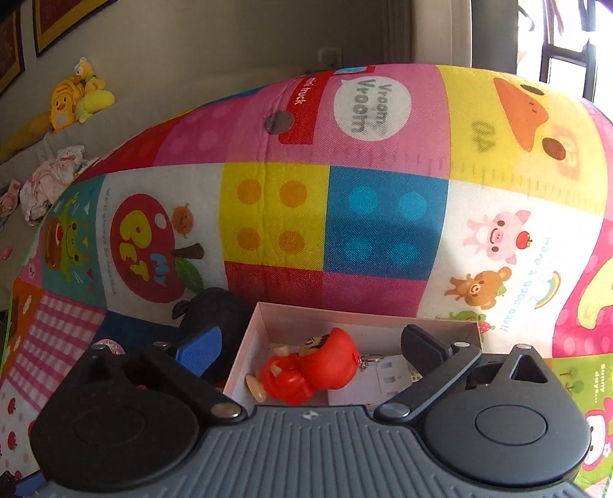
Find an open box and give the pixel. (245, 345)
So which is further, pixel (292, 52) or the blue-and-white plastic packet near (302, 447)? I don't see any blue-and-white plastic packet in this image.
